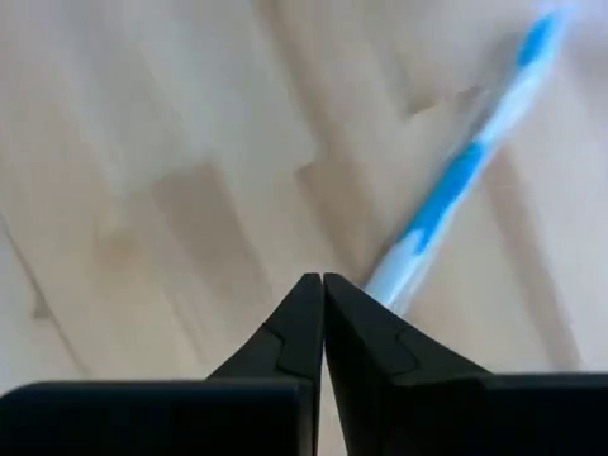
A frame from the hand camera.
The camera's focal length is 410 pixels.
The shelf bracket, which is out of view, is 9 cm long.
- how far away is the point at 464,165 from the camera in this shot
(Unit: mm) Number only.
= 200
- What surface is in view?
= A light wood-look surface
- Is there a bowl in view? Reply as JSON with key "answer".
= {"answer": "no"}
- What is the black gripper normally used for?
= Grasping and holding objects
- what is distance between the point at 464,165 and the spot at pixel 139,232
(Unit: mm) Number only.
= 153
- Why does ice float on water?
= Ice floats because it is less dense than liquid water.
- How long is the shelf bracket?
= The shelf bracket is 9 cm long.
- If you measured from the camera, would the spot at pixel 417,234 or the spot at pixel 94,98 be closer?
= spot at pixel 94,98
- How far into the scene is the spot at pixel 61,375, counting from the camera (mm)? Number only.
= 175
